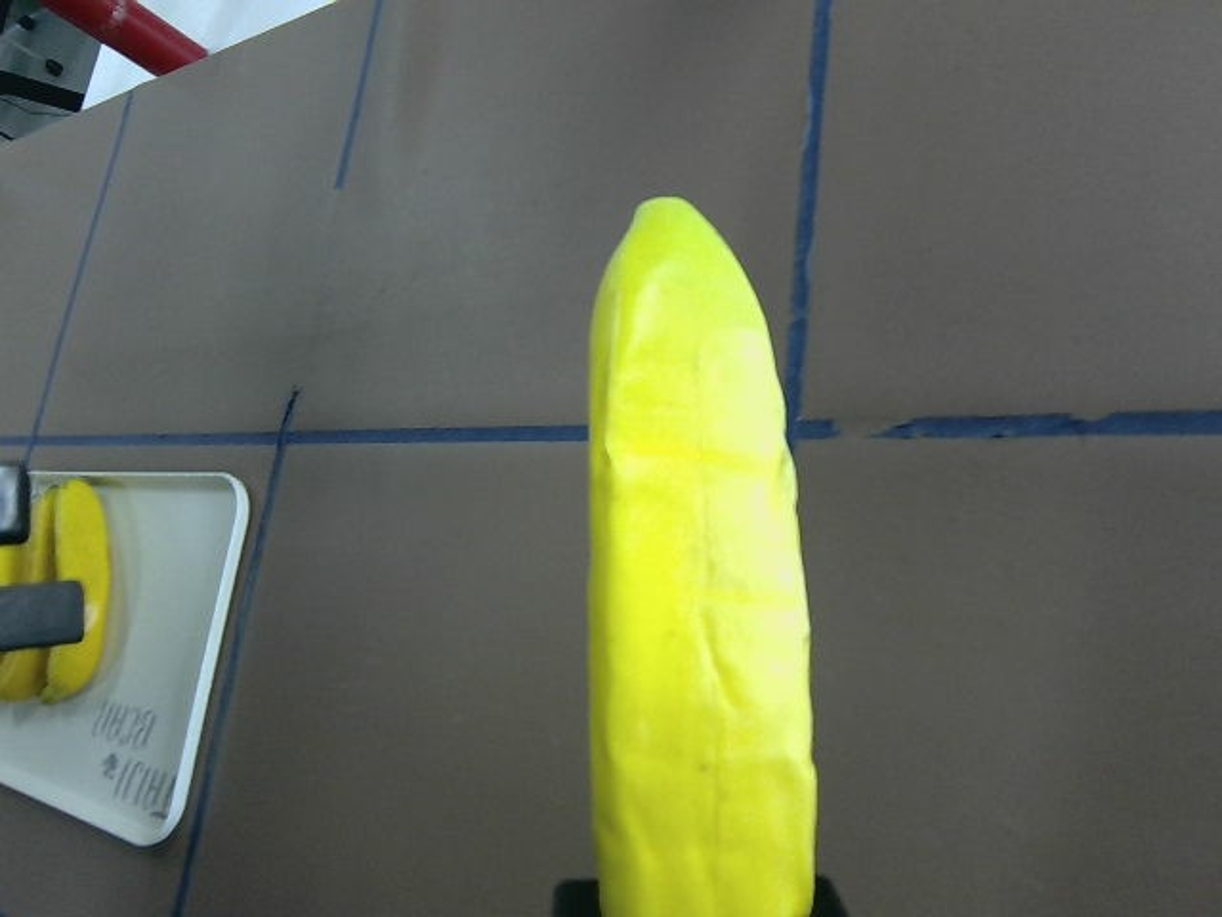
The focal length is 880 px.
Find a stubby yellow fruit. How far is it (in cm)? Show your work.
Location: (701, 765)
Endpoints: (593, 562), (799, 555)
Apparent size = sqrt((799 - 593)**2 + (562 - 555)**2) = 206 px
True size ~ 3.1 cm
Distance = focal length * true size / apparent size = 880 * 3.1 / 206 = 13.2 cm
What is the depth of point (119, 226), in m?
0.899
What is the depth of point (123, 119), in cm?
96.2
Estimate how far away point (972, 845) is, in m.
0.351
